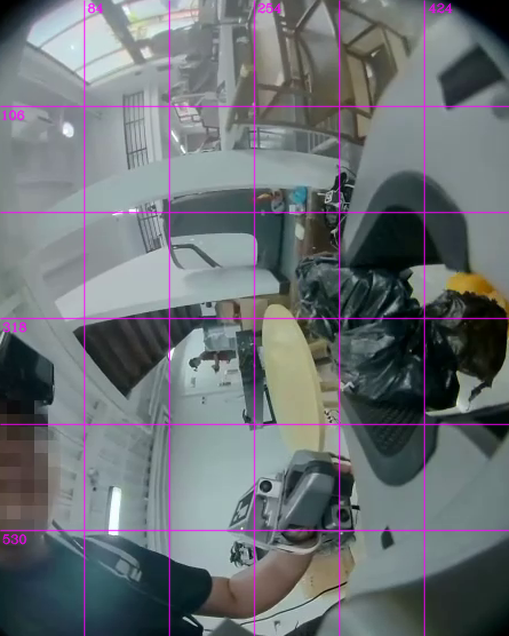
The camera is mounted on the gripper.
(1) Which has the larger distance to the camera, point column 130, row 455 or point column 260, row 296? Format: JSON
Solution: {"answer": "point column 130, row 455"}
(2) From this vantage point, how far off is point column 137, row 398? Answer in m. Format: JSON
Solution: {"answer_m": 2.37}
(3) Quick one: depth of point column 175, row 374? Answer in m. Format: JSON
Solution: {"answer_m": 4.21}
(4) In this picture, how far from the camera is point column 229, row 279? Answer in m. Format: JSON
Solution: {"answer_m": 1.67}
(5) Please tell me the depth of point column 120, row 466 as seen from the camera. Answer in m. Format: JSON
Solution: {"answer_m": 1.56}
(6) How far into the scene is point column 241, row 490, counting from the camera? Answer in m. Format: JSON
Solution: {"answer_m": 2.05}
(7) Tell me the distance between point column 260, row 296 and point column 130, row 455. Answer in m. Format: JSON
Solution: {"answer_m": 3.19}
